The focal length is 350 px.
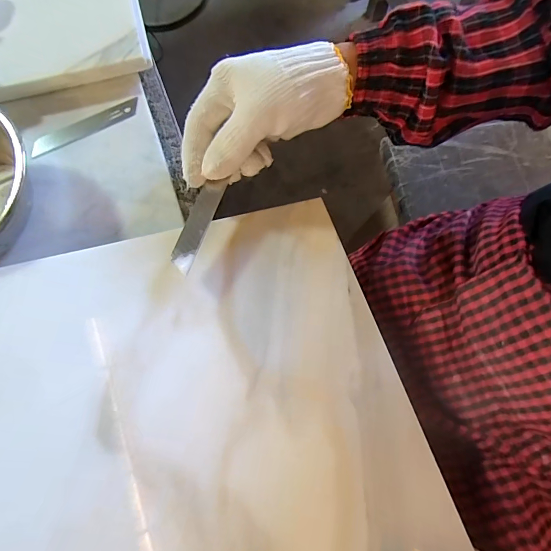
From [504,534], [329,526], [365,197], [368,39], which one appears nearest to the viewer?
[329,526]

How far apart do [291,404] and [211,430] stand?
58mm

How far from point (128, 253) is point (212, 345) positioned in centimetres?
9.6

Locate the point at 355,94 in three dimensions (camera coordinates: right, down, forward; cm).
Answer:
(6.1, -13.9, 26.9)

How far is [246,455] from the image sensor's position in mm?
234

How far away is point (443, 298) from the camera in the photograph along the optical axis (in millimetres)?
359

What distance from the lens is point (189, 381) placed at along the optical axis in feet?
0.800

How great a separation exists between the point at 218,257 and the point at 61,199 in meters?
0.147

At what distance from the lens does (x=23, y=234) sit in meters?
0.278

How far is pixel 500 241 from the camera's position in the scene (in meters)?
0.311

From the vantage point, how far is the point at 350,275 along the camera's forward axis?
0.296m

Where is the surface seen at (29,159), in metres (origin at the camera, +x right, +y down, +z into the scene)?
(-0.214, -0.101, 0.304)

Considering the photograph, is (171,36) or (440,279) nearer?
(440,279)

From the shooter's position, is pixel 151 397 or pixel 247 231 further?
pixel 247 231

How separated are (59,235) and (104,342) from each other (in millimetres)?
105

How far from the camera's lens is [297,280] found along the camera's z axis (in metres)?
0.278

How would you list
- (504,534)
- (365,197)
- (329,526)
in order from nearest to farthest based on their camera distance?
(329,526)
(504,534)
(365,197)

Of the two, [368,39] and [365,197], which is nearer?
[368,39]

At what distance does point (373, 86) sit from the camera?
10.45 inches

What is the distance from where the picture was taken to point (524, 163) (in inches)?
20.27

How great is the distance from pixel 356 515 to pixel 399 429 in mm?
66

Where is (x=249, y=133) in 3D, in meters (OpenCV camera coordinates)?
(-0.019, -0.104, 0.256)

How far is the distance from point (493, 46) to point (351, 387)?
27.5 cm
